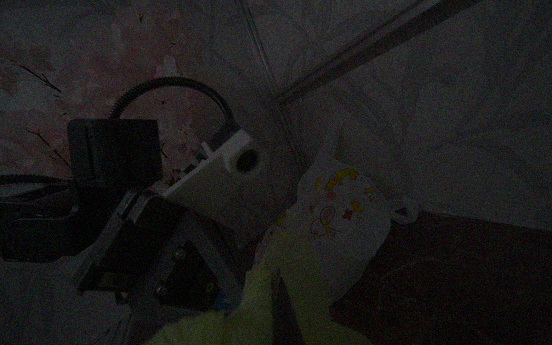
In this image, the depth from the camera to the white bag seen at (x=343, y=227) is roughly 33.3 centimeters.
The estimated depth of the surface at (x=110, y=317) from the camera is 57.8 centimeters.
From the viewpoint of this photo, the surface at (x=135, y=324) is 54.2 centimeters away.
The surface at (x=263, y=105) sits 76.6 centimeters from the camera.
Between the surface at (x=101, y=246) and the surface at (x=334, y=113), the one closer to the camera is the surface at (x=101, y=246).
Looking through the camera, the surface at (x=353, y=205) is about 36.3 centimeters away.
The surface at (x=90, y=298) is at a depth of 55.7 centimeters.
